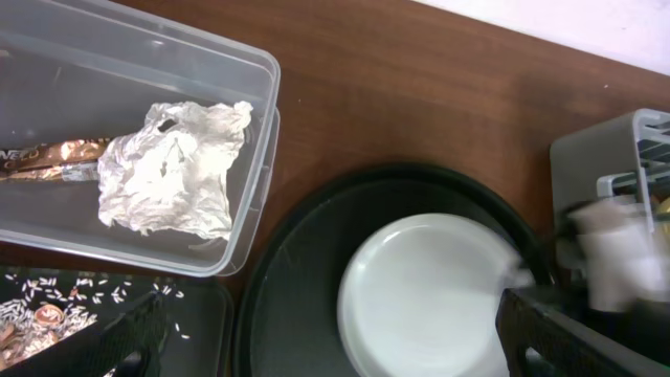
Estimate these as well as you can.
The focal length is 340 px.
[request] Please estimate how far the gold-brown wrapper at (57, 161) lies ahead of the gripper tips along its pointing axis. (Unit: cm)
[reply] 20.4 cm
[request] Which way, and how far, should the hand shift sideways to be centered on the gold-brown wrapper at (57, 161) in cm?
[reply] left: 24.5 cm
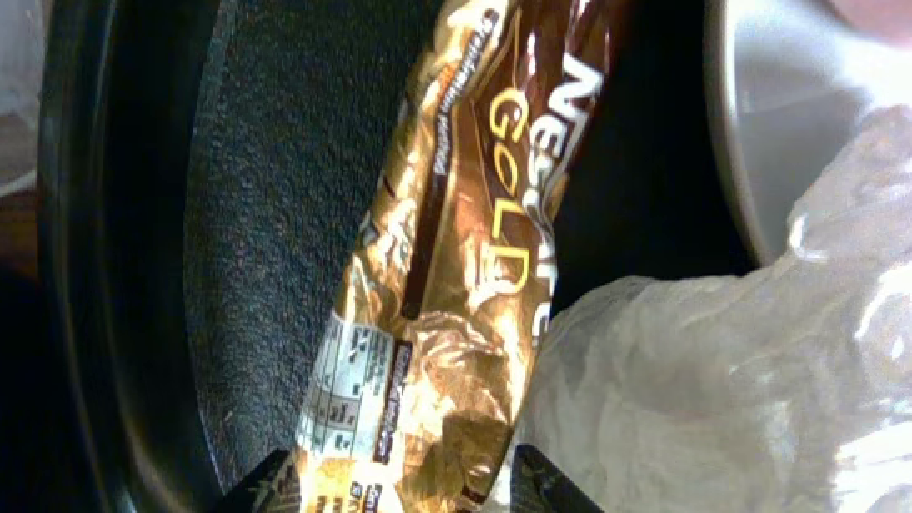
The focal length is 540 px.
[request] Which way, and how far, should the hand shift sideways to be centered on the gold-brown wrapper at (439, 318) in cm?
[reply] right: 0.5 cm
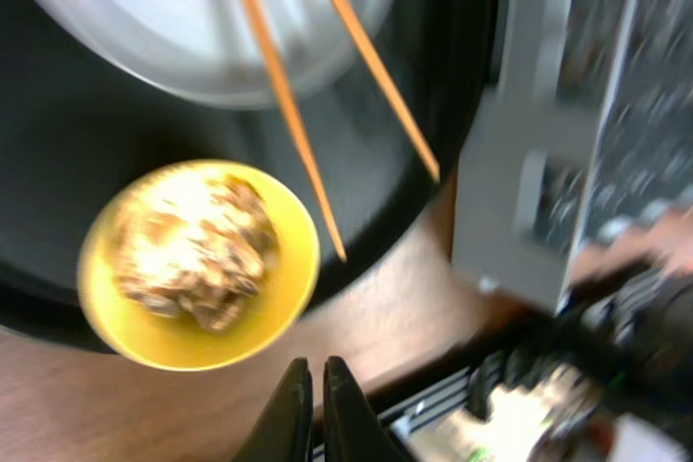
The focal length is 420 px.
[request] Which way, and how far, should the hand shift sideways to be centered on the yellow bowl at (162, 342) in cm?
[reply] left: 8.8 cm
